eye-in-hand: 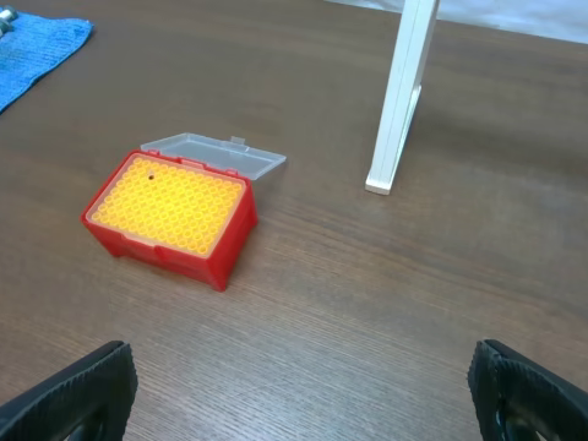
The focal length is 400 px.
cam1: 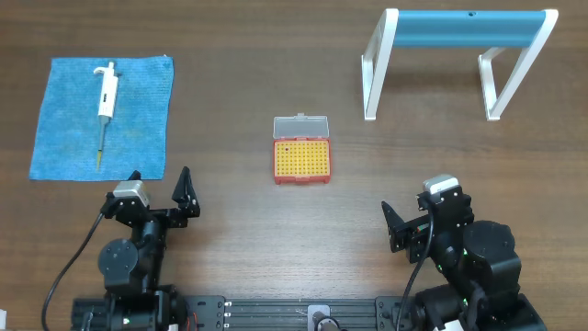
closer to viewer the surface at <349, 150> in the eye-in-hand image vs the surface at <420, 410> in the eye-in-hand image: surface at <420, 410> in the eye-in-hand image
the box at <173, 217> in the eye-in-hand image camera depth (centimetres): 33
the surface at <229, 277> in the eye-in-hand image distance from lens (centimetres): 36
